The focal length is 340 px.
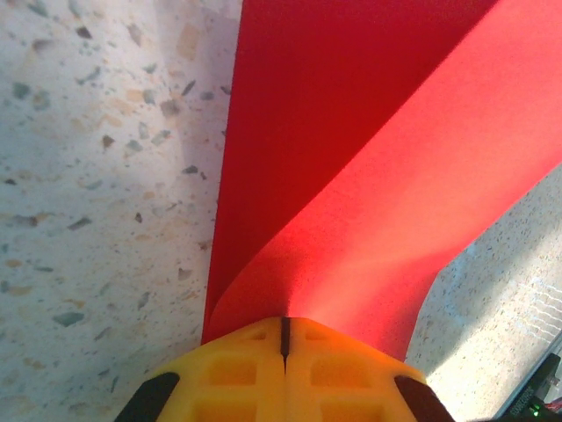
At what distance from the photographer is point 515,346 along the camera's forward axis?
285 millimetres

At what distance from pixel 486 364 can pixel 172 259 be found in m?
0.263

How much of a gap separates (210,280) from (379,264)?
6.0 centimetres

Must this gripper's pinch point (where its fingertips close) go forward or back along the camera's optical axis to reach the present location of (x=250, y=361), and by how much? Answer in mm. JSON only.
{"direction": "back", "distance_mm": 24}

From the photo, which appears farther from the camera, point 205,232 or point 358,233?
point 358,233

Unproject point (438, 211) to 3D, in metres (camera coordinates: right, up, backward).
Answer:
(0.055, 0.000, -0.120)

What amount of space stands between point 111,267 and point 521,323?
0.317 metres

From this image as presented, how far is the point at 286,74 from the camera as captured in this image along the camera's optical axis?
0.064 metres

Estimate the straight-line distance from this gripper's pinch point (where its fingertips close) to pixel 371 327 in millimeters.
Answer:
45

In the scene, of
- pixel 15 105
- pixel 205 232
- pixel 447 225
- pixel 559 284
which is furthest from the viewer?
pixel 559 284

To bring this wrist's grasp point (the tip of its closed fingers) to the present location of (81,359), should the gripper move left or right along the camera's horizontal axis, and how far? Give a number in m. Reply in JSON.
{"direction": "left", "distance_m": 0.038}

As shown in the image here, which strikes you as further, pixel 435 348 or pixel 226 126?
pixel 435 348

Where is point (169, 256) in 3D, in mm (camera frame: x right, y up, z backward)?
(-22, -9, -67)

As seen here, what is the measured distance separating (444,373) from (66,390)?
0.641 feet

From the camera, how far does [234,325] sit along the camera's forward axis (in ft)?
0.272

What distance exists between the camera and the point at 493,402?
29.7cm

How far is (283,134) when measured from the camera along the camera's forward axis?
0.068m

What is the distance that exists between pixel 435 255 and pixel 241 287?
8.8 centimetres

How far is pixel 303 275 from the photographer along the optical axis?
0.299 feet

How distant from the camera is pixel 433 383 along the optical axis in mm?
187

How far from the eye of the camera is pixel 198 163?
6.5 centimetres

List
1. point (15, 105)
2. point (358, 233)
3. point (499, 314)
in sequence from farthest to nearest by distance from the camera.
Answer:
point (499, 314) → point (358, 233) → point (15, 105)

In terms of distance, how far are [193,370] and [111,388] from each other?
0.063 ft

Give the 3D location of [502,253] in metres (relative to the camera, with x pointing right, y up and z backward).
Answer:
(0.124, -0.024, -0.190)

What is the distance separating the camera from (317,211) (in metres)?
0.086

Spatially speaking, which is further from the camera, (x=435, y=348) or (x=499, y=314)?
(x=499, y=314)

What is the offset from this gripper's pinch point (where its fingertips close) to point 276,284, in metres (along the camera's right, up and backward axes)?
(-0.002, 0.016, 0.007)
